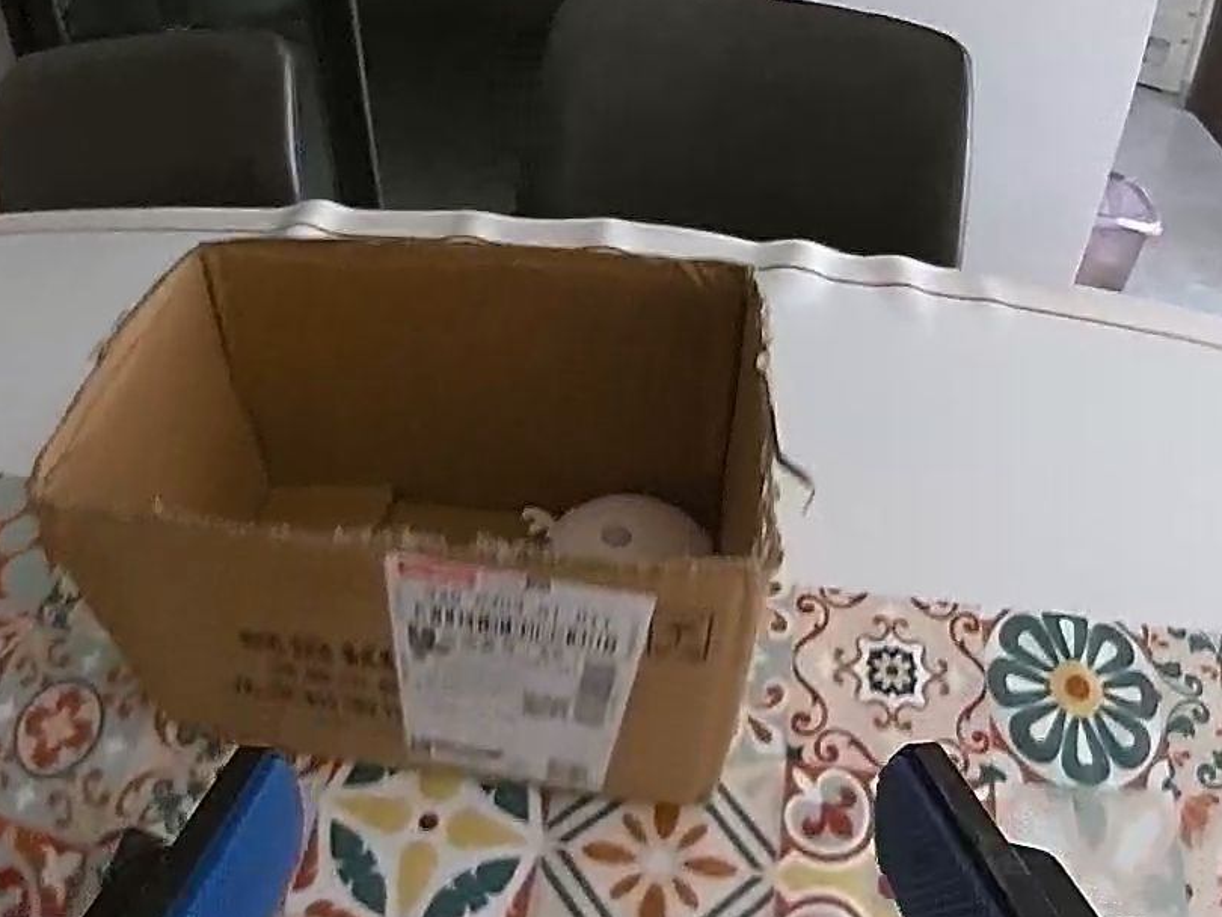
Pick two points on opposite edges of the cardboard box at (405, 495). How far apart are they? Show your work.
Actual span ≈ 20.2 cm
Edges: (378, 762), (432, 241)
Span in the image = √((432 - 378)² + (762 - 241)²) = 524 px
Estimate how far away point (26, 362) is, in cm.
55.6
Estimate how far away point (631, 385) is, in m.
0.370
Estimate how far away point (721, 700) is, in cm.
28.3
